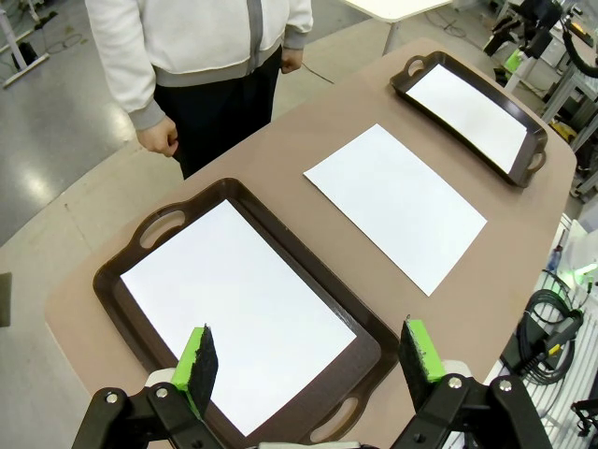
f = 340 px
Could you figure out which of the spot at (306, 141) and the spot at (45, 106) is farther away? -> spot at (45, 106)
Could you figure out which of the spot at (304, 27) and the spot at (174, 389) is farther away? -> spot at (304, 27)
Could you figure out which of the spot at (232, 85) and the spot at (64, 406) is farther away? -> spot at (64, 406)
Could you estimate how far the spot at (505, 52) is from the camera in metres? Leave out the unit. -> 2.512
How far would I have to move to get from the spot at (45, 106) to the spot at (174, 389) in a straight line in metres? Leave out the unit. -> 2.577
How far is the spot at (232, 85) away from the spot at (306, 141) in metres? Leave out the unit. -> 0.228
